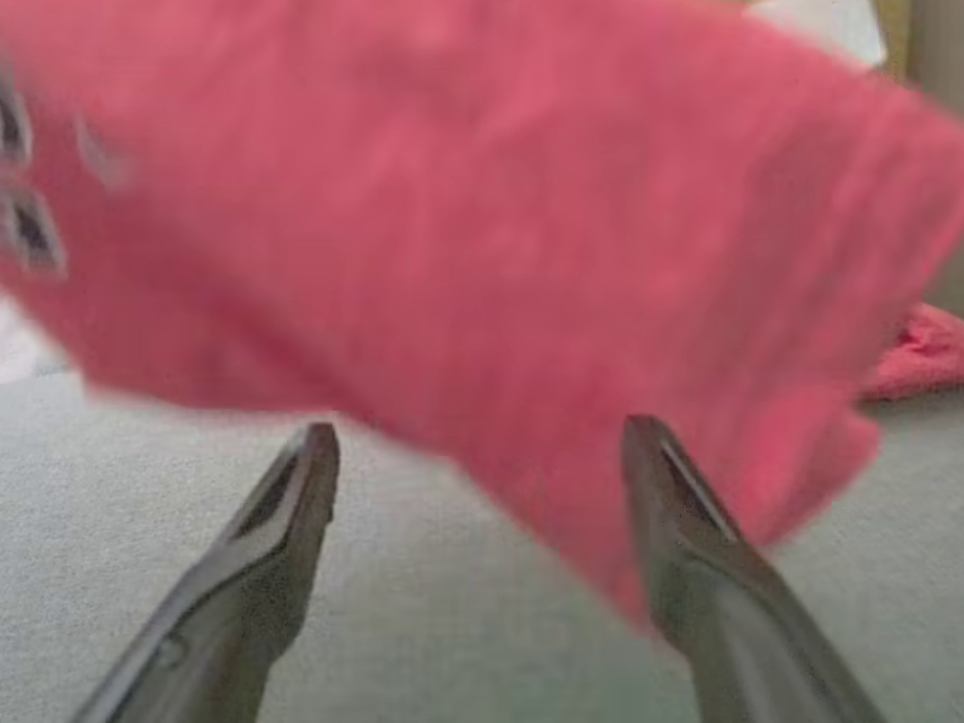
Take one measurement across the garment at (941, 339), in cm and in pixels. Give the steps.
Real size: about 3.8 cm
Edges: (938, 310), (948, 387)
Size in pixels = sqrt((948 - 938)^2 + (387 - 310)^2) = 78 px
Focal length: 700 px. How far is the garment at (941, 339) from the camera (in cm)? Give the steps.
Distance = focal length * real size / size in pixels = 700 * 3.8 / 78 = 34.1 cm
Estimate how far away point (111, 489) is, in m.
0.331
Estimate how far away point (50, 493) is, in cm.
33.2
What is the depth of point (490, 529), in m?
0.282
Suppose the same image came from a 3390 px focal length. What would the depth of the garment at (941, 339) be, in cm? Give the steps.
Distance = focal length * real size / size in pixels = 3390 * 3.8 / 78 = 165.2 cm
